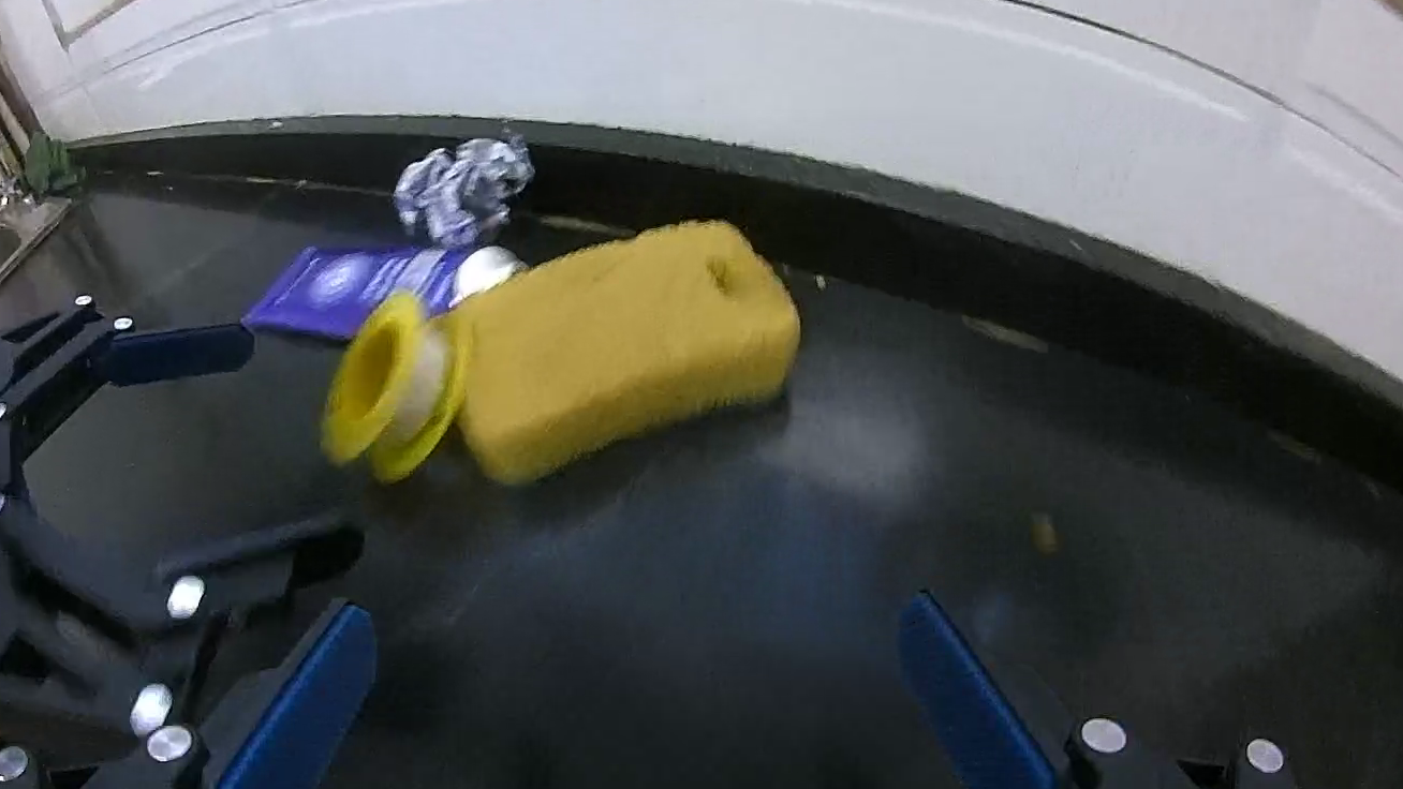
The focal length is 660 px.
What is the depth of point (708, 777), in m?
0.138
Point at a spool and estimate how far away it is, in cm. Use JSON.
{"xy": [395, 398], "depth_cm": 17.3}
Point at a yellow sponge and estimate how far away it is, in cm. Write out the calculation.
Location: (621, 340)
Opposite edges: (464, 396), (784, 287)
Size in the image = sqrt((784 - 464)**2 + (396 - 287)**2) = 338 px
Physical size ~ 10.1 cm
Depth = focal length * physical size / size in the image = 660 * 10.1 / 338 = 19.7 cm
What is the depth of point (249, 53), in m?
0.303
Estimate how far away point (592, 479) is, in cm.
19.4
